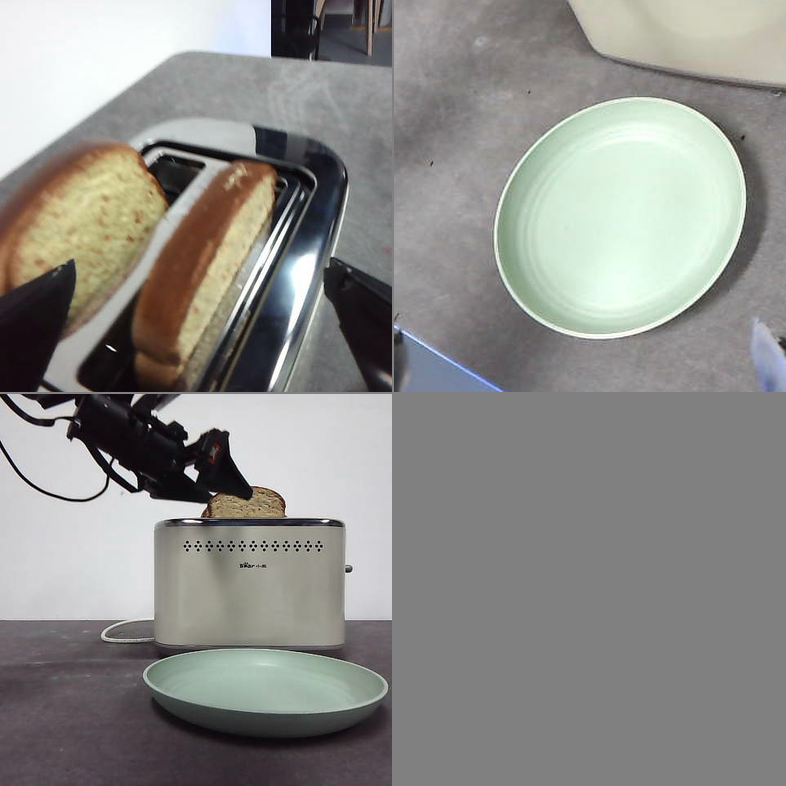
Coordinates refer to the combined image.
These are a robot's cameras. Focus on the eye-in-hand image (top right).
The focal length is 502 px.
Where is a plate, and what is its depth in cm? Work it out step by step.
Position in the image: (621, 215)
Endpoints: (525, 312), (714, 123)
Size in pixels = √((714 − 525)² + (312 − 123)²) = 267 px
Real size ≈ 19.5 cm
Distance from the camera = focal length × real size ÷ size in pixels = 502 × 19.5 ÷ 267 = 36.7 cm
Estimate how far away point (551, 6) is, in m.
0.520
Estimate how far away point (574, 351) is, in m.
0.371
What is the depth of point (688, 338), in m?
0.345
